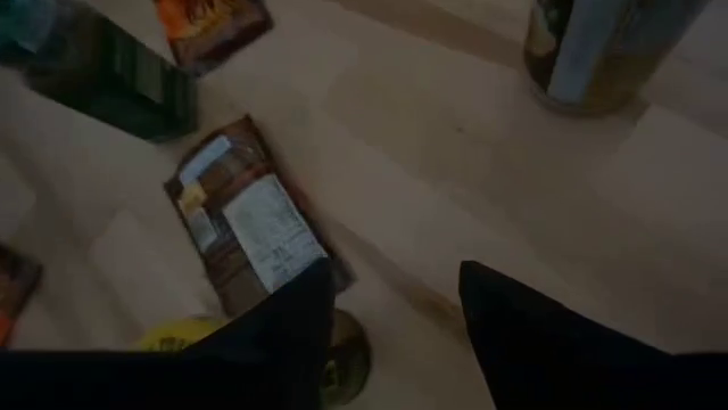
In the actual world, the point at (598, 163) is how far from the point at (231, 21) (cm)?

about 26 centimeters

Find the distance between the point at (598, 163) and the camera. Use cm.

about 18 centimeters

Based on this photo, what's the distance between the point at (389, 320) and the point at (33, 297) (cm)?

about 28 centimeters

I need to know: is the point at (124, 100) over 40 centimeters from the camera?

no

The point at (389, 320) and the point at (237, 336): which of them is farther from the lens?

the point at (389, 320)

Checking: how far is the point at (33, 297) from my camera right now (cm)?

about 27 centimeters

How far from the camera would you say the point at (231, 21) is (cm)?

about 27 centimeters

